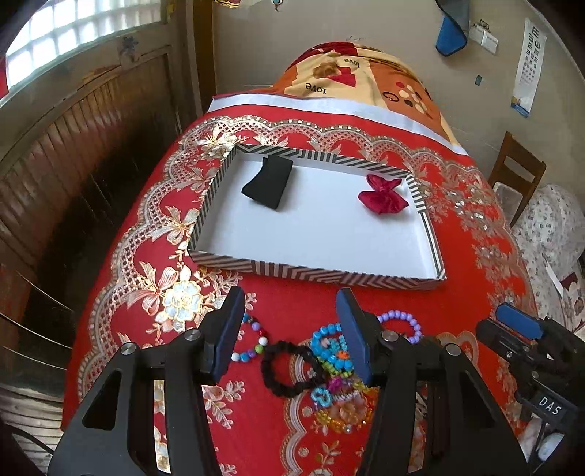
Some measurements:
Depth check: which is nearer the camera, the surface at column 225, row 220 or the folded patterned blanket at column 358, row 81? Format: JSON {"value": "surface at column 225, row 220"}
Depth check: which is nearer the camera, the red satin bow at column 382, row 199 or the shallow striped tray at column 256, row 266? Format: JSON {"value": "shallow striped tray"}
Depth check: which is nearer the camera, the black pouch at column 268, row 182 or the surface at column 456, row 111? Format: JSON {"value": "black pouch at column 268, row 182"}
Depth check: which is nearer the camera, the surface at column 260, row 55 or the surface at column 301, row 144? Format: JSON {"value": "surface at column 301, row 144"}
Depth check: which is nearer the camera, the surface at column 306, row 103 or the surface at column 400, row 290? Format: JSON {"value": "surface at column 400, row 290"}
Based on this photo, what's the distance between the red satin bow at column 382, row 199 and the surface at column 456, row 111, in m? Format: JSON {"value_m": 0.734}
